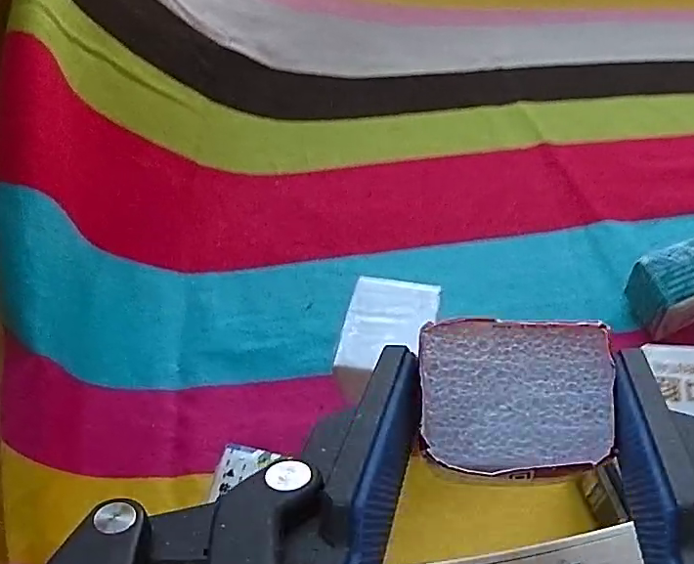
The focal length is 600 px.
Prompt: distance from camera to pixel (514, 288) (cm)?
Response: 27.1cm

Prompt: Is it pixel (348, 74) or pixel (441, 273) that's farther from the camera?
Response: pixel (348, 74)

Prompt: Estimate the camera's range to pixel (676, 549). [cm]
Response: 6.6cm

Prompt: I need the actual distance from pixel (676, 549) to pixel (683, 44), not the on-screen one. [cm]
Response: 43.4cm

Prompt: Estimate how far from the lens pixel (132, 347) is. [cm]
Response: 27.4cm

